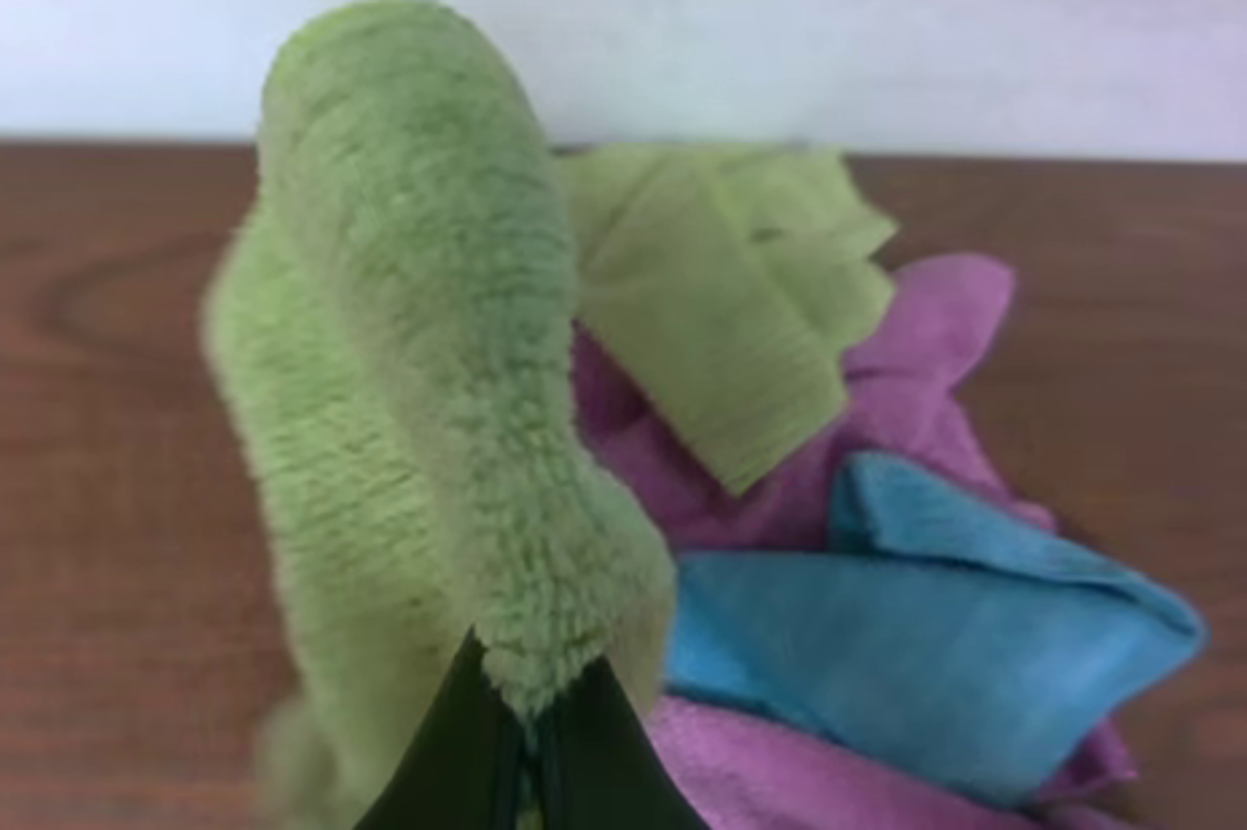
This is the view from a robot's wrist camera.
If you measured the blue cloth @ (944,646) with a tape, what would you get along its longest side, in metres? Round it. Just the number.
0.17

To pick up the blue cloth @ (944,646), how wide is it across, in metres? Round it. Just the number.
0.12

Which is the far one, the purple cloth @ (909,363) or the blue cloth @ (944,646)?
purple cloth

